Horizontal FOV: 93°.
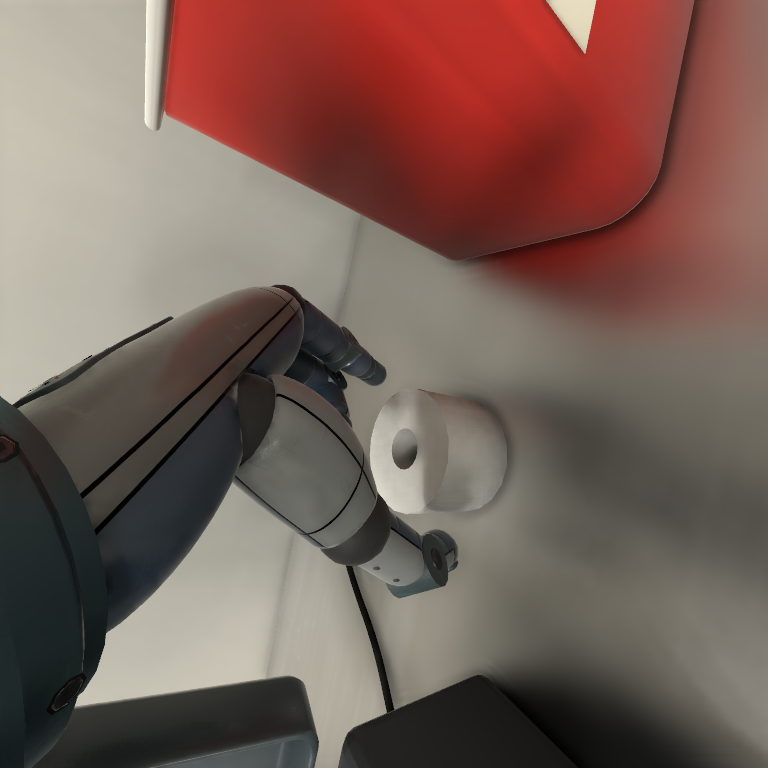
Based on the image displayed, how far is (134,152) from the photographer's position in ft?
0.832

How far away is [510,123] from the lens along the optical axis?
10.8 centimetres

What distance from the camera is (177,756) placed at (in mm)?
106

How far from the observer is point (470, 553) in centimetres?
18.3

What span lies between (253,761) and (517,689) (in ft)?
0.354

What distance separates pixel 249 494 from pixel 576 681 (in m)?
0.143

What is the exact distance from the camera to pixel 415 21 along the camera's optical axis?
8.5cm

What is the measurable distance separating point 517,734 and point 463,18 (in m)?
0.224

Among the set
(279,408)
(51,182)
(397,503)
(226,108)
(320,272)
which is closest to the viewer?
(279,408)

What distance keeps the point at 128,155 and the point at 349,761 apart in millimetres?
353

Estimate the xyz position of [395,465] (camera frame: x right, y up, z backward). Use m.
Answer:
(0.006, -0.040, -0.180)

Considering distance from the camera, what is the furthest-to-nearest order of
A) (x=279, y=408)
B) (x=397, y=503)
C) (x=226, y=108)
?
(x=397, y=503), (x=226, y=108), (x=279, y=408)

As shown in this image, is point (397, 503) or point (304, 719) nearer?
point (304, 719)

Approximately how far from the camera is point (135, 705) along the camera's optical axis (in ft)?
0.387

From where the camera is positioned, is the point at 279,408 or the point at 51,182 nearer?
the point at 279,408

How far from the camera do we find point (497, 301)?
196 mm

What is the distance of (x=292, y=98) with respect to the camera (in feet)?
0.374

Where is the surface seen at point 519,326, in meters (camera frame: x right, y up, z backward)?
(0.068, 0.029, -0.182)

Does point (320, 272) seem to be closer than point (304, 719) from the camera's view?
No

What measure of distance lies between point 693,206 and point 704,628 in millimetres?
140

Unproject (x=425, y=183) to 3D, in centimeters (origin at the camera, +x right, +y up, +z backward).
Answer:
(1.7, 8.0, -14.5)

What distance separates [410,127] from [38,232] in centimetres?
25.7

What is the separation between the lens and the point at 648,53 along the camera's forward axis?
0.122 meters
